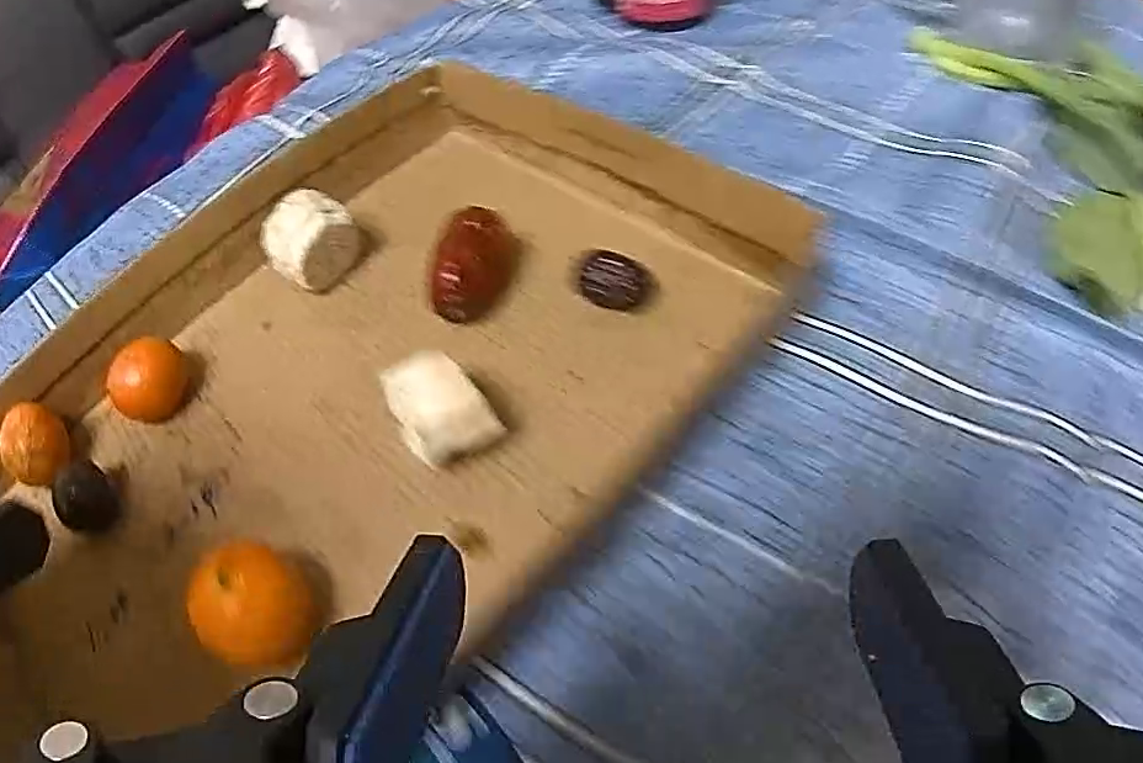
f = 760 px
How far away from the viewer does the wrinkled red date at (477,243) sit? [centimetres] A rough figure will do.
about 26 centimetres
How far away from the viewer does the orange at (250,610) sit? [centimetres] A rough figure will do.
about 17 centimetres
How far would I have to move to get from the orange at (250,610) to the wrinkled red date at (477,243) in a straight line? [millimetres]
about 144 millimetres
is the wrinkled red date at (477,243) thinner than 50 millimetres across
yes
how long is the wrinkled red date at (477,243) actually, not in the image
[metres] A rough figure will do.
about 0.04 metres
